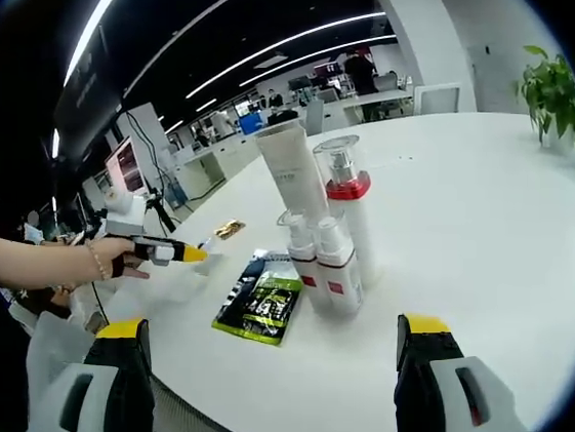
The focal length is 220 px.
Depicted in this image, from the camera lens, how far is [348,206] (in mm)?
189

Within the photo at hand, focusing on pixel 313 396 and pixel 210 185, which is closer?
pixel 313 396

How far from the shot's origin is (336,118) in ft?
7.125

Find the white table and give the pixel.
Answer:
[480,194]

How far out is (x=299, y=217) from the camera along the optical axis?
0.189m

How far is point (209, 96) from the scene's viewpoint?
4.958 m

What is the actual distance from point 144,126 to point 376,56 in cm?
637.8

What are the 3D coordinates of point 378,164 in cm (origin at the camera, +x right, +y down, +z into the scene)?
(23.9, -13.5, 52.2)

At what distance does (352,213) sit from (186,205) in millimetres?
3986

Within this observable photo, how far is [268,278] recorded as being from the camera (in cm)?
31.1

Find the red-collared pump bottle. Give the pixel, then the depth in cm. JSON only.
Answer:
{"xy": [344, 199], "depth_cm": 18.9}

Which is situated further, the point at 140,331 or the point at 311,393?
the point at 311,393

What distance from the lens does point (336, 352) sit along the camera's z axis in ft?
0.599

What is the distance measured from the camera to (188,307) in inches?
12.49

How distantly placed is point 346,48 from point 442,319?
22.033ft

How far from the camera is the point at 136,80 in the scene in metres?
2.644

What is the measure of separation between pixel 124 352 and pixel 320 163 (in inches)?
7.81

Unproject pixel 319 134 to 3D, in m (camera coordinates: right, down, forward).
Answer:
(0.172, -0.429, 1.087)

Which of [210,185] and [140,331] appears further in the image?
[210,185]

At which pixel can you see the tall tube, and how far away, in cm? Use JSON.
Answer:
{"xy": [293, 173], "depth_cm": 21.5}
